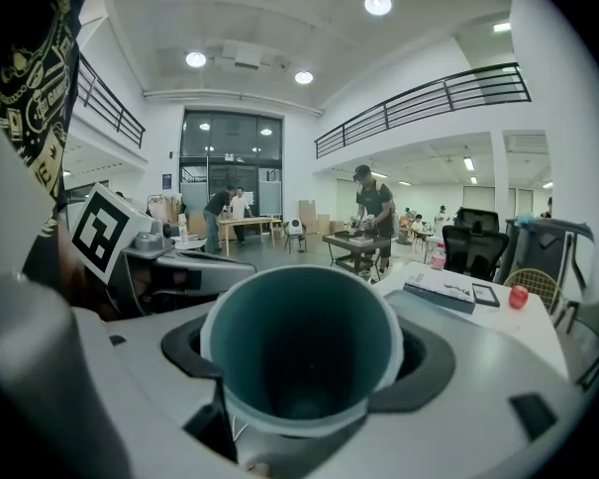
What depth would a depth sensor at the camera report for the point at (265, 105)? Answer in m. Around 4.04 m.
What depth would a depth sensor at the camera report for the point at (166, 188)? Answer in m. Around 3.36 m.
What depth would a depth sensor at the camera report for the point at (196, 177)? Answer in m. Around 3.93 m.
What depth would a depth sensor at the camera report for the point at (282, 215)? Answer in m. Around 5.39 m.
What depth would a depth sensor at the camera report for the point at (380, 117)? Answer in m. Around 2.68 m.
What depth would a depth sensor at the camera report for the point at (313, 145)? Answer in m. Around 5.15 m.
